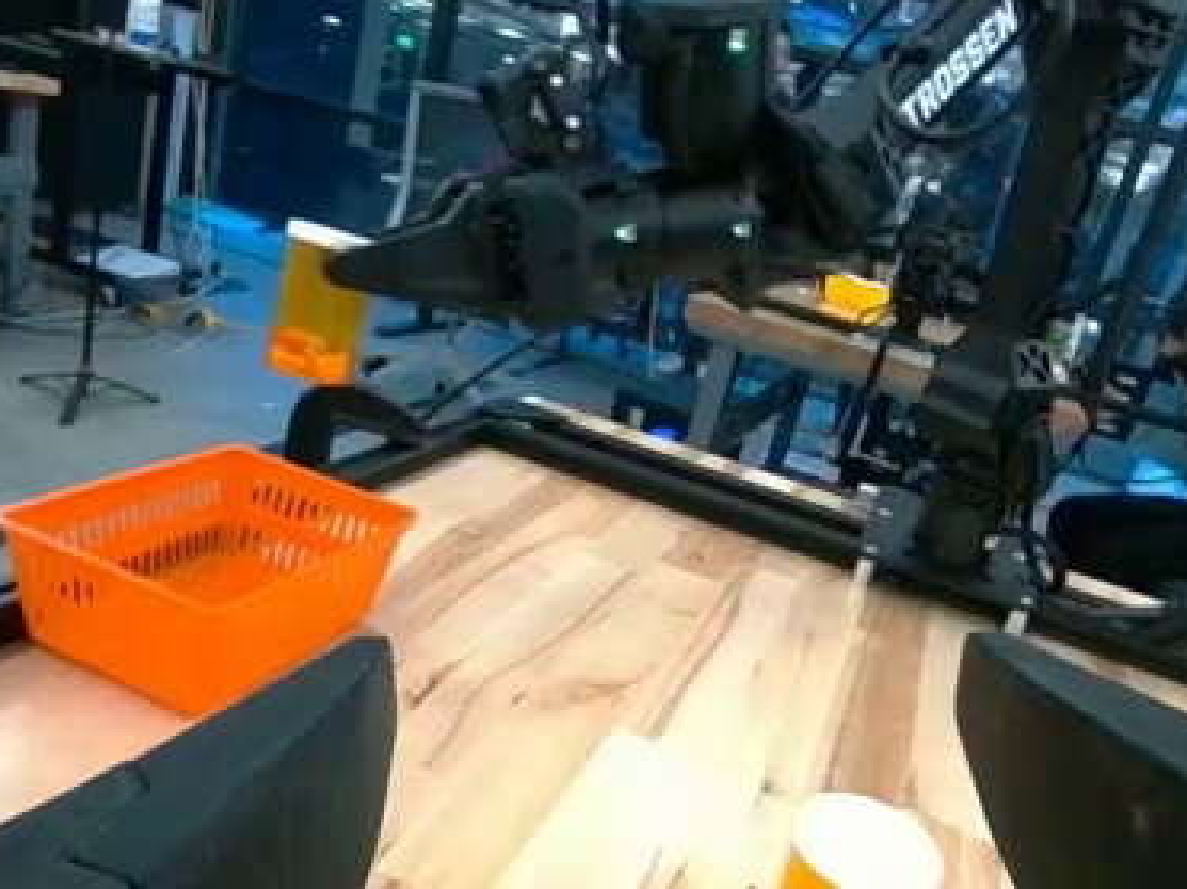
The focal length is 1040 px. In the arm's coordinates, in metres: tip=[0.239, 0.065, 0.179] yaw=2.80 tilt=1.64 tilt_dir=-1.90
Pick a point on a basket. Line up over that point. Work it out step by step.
Basket: pixel (203, 561)
Spot straight below the gripper: below the image
Gap right in the image ≈ -0.167 m
Gap up in the image ≈ 0.378 m
Image right, in the arm's axes = (cos(yaw), sin(yaw)) = (cos(2.80), sin(2.80)) = (-0.942, 0.335)
Image up, in the arm's axes = (-sin(yaw), cos(yaw)) = (-0.335, -0.942)
Move = gap right × image right + gap up × image up = -0.167 × (-0.942, 0.335) + 0.378 × (-0.335, -0.942) = (0.031, -0.412) m
New position = tip + move = (0.239, 0.065) + (0.031, -0.412) = (0.270, -0.347) m
Length of the move = √(0.031² + (-0.412)²) = 0.413 m
Lined up already (within 0.02 m)? 0.413 ≥ 0.02, so no
